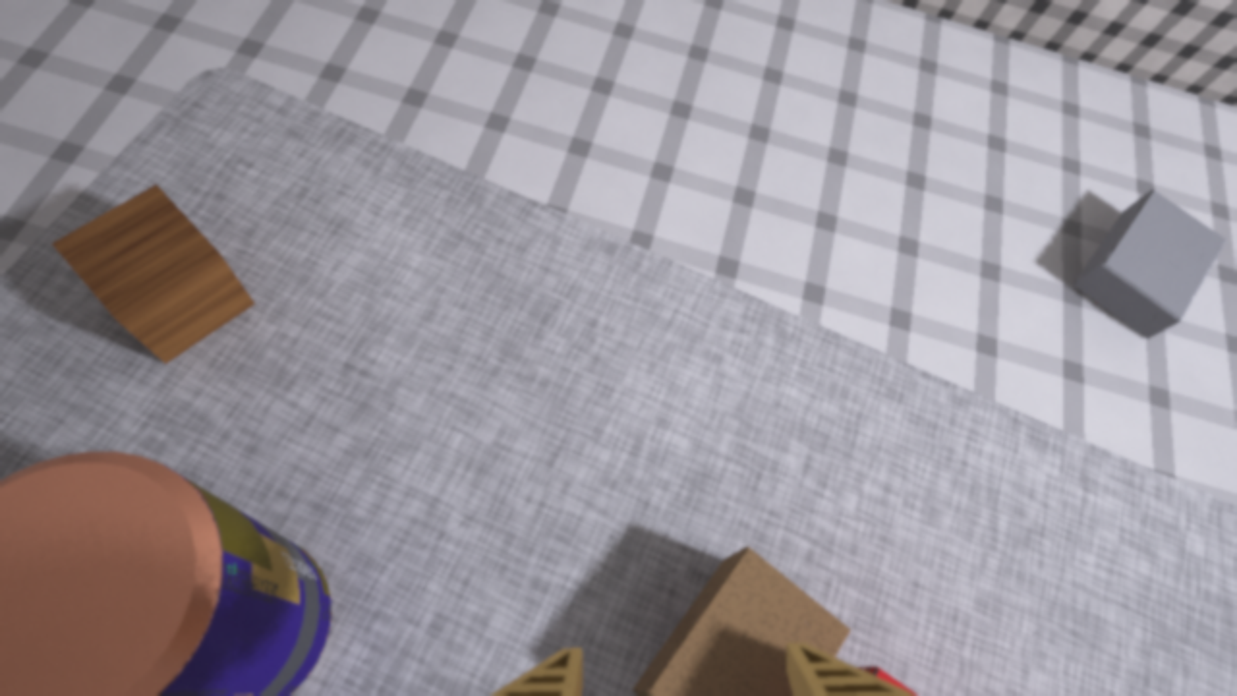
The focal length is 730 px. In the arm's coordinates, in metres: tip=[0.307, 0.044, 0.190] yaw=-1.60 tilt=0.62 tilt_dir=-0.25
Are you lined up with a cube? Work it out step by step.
Cube: pixel (155, 273)
Spot straight below the gripper: (609, 666)
Error right in the picture ≈ -0.178 m
Error up in the picture ≈ 0.142 m
Picture right, in the arm's axes = (cos(yaw), sin(yaw)) = (cos(-1.60), sin(-1.60)) = (-0.029, -1.000)
Picture up, in the arm's axes = (-sin(yaw), cos(yaw)) = (1.000, -0.029)
Move = error right × picture right + error up × picture up = -0.178 × (-0.029, -1.000) + 0.142 × (1.000, -0.029) = (0.147, 0.174) m
Target = tip + move = (0.307, 0.044) + (0.147, 0.174) = (0.454, 0.218) m
Distance to move = √(0.147² + 0.174²) = 0.228 m
Lined up (within 0.02 m)? 0.228 ≥ 0.02, so no
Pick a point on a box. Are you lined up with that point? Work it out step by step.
Box: pixel (741, 635)
Spot straight below the gripper: (609, 666)
Error right in the picture ≈ 0.044 m
Error up in the picture ≈ 0.009 m
Picture right, in the arm's axes = (cos(yaw), sin(yaw)) = (cos(-1.60), sin(-1.60)) = (-0.029, -1.000)
Picture up, in the arm's axes = (-sin(yaw), cos(yaw)) = (1.000, -0.029)
Move = error right × picture right + error up × picture up = 0.044 × (-0.029, -1.000) + 0.009 × (1.000, -0.029) = (0.008, -0.044) m
Target = tip + move = (0.307, 0.044) + (0.008, -0.044) = (0.315, 0.000) m
Distance to move = √(0.008² + (-0.044)²) = 0.045 m
Lined up (within 0.02 m)? 0.045 ≥ 0.02, so no
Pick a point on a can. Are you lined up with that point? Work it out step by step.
Can: pixel (147, 586)
Spot straight below the gripper: (609, 666)
Error right in the picture ≈ -0.119 m
Error up in the picture ≈ 0.018 m
Picture right, in the arm's axes = (cos(yaw), sin(yaw)) = (cos(-1.60), sin(-1.60)) = (-0.029, -1.000)
Picture up, in the arm's axes = (-sin(yaw), cos(yaw)) = (1.000, -0.029)
Move = error right × picture right + error up × picture up = -0.119 × (-0.029, -1.000) + 0.018 × (1.000, -0.029) = (0.021, 0.118) m
Target = tip + move = (0.307, 0.044) + (0.021, 0.118) = (0.328, 0.162) m
Distance to move = √(0.021² + 0.118²) = 0.120 m
Lined up (within 0.02 m)? 0.120 ≥ 0.02, so no
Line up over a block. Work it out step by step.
Block: pixel (1150, 263)
Spot straight below the gripper: (609, 666)
Error right in the picture ≈ 0.280 m
Error up in the picture ≈ 0.182 m
Picture right, in the arm's axes = (cos(yaw), sin(yaw)) = (cos(-1.60), sin(-1.60)) = (-0.029, -1.000)
Picture up, in the arm's axes = (-sin(yaw), cos(yaw)) = (1.000, -0.029)
Move = error right × picture right + error up × picture up = 0.280 × (-0.029, -1.000) + 0.182 × (1.000, -0.029) = (0.174, -0.285) m
Target = tip + move = (0.307, 0.044) + (0.174, -0.285) = (0.481, -0.241) m
Distance to move = √(0.174² + (-0.285)²) = 0.334 m
Lined up to begin with (within 0.02 m)? 0.334 ≥ 0.02, so no
